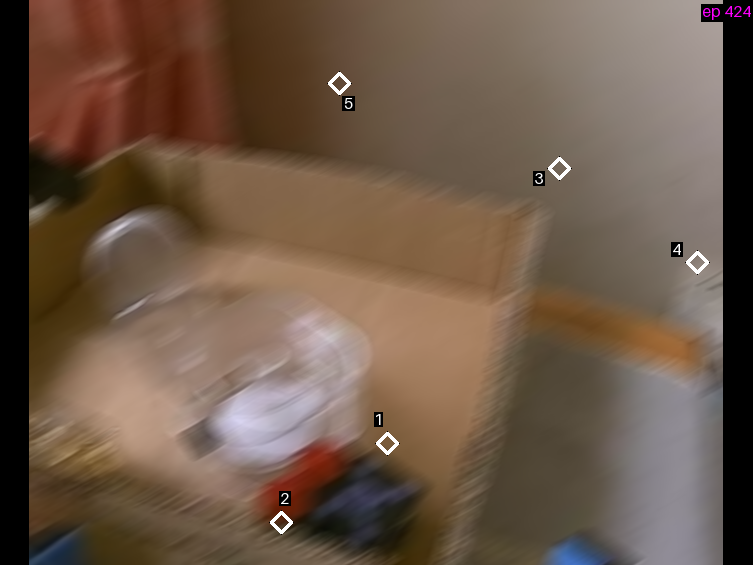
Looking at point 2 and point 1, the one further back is point 1.
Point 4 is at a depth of 90.3 centimetres.
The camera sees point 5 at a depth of 95.6 centimetres.
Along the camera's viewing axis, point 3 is 91.1 centimetres out.
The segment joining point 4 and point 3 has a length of 22.3 centimetres.
